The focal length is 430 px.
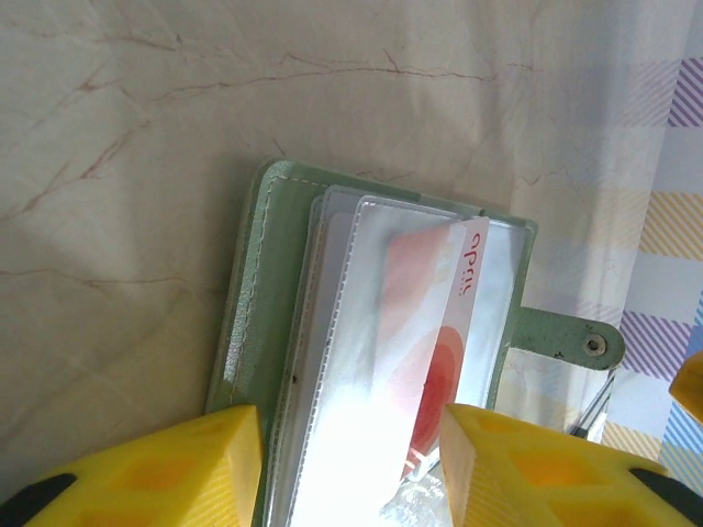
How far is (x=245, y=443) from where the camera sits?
81 millimetres

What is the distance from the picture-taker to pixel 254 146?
0.277 feet

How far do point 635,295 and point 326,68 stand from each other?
0.696 meters

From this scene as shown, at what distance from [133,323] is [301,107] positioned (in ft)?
0.178

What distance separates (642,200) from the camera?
0.496 m

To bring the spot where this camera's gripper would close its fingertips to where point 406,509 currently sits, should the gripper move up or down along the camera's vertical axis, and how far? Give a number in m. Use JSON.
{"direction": "down", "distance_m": 0.065}

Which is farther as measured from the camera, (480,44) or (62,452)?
(480,44)

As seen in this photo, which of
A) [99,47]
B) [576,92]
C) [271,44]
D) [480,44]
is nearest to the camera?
[99,47]

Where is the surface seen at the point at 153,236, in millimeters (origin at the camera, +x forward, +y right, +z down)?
(73, -32, -5)

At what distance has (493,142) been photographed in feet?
0.542

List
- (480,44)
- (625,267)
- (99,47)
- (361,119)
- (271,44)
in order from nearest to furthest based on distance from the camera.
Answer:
(99,47), (271,44), (361,119), (480,44), (625,267)

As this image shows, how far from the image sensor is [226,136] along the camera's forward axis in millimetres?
79

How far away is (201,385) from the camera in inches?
3.41

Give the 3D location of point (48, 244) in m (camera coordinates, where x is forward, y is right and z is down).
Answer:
(0.061, -0.043, -0.003)

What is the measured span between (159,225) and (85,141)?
1.7 cm

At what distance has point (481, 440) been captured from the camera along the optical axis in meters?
0.072

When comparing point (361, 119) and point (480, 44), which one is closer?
point (361, 119)

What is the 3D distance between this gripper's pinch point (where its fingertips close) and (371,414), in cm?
2.2

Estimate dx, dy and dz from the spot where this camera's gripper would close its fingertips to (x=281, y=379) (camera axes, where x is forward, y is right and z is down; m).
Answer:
(0.001, -0.015, -0.010)

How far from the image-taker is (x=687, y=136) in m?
0.583

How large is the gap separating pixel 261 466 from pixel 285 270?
46 millimetres

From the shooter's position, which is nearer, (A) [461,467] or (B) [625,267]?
(A) [461,467]

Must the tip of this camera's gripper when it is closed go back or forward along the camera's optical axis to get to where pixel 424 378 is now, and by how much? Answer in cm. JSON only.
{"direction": "forward", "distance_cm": 3.7}

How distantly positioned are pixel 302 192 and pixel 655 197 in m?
0.695

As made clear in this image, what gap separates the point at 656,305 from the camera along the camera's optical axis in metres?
0.617

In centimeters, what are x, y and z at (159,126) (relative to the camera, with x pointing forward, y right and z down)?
(7.0, -3.0, -2.3)

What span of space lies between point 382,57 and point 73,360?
0.094 meters
